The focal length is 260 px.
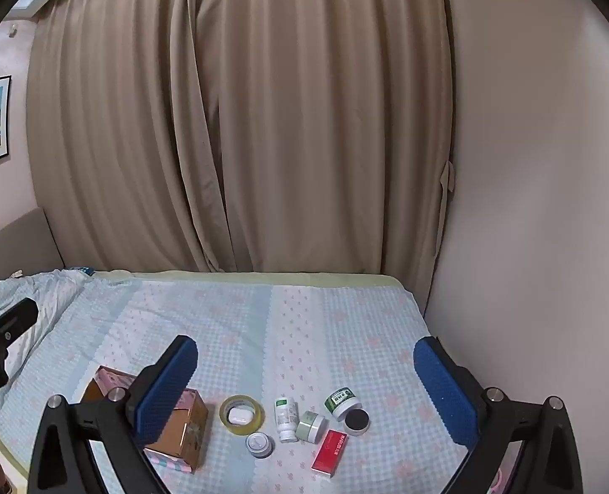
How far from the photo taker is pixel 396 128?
2.711 feet

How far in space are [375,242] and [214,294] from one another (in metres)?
0.660

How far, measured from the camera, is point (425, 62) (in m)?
0.677

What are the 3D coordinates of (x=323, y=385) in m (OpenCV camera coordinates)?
(0.049, 0.346, 0.575)

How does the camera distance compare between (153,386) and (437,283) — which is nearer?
(153,386)

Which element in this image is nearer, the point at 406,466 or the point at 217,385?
the point at 406,466

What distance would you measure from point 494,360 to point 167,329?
1.025 meters

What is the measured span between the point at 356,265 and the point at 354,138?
1.702ft

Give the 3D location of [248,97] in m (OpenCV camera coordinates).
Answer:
(-0.204, -0.553, 0.812)

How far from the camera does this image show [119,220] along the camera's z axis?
39.44 inches

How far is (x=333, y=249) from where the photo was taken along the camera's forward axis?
1012 millimetres

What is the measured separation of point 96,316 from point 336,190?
3.490 feet

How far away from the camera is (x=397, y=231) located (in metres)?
1.007

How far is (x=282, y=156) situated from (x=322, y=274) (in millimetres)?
470

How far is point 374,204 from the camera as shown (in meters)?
0.938

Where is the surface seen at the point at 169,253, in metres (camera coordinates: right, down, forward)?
(-0.622, 0.024, 1.065)

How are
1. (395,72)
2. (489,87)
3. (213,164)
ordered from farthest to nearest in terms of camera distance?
1. (213,164)
2. (395,72)
3. (489,87)

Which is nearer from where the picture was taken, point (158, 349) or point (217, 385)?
point (217, 385)

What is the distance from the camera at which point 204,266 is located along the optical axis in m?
1.088

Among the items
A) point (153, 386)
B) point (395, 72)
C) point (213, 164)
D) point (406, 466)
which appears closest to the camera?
point (153, 386)

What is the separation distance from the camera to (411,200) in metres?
0.939

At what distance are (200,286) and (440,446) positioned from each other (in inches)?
37.10

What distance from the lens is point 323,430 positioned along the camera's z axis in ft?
1.508
